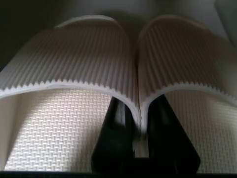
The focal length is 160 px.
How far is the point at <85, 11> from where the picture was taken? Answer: Approximately 27.5 cm
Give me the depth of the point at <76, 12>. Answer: Approximately 27.1 cm
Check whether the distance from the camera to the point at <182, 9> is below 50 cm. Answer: Yes
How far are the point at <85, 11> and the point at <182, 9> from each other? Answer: Approximately 16.6 cm
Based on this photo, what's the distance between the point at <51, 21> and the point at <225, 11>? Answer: Approximately 26.1 cm
